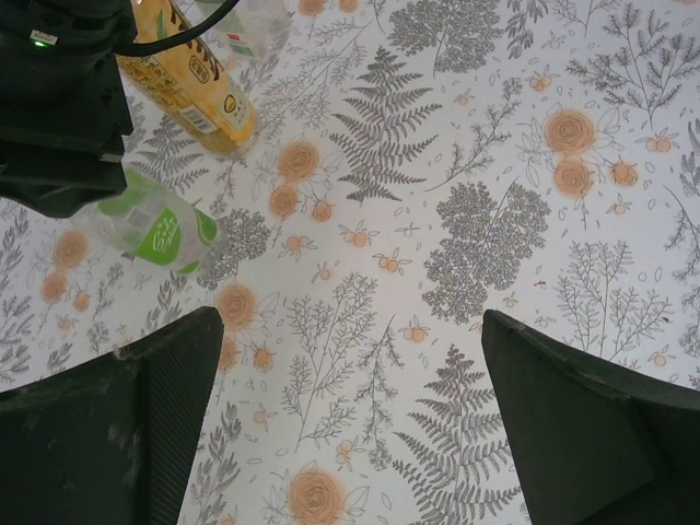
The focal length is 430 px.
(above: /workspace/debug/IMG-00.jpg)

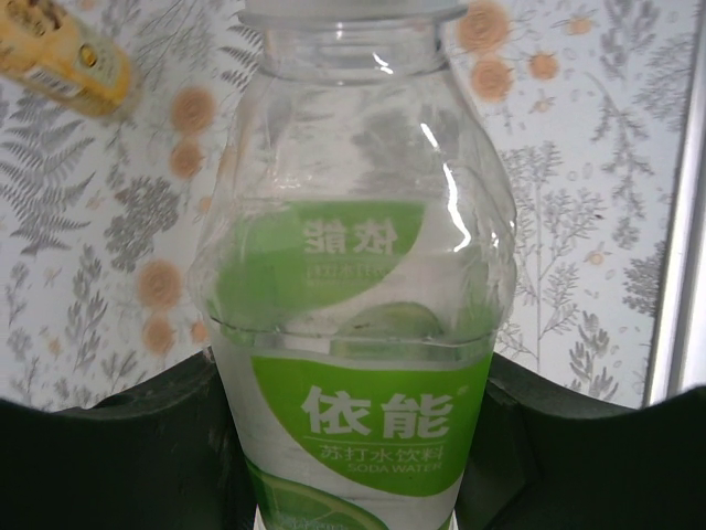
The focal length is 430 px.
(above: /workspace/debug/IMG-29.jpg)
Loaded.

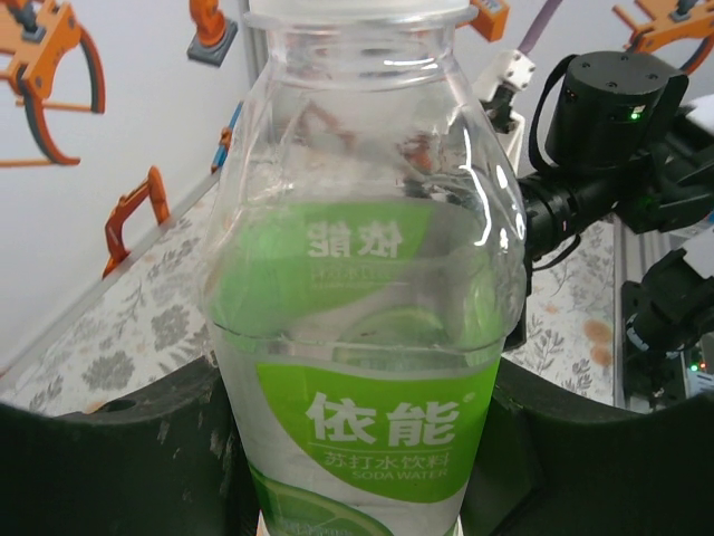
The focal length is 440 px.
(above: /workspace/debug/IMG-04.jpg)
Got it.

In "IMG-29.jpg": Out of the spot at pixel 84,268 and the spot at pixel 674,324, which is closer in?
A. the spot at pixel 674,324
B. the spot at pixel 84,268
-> A
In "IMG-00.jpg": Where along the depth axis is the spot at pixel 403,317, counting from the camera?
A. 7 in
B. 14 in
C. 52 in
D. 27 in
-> B
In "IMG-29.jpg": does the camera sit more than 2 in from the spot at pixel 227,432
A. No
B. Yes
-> B
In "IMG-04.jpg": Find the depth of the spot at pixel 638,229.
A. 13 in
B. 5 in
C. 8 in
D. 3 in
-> A
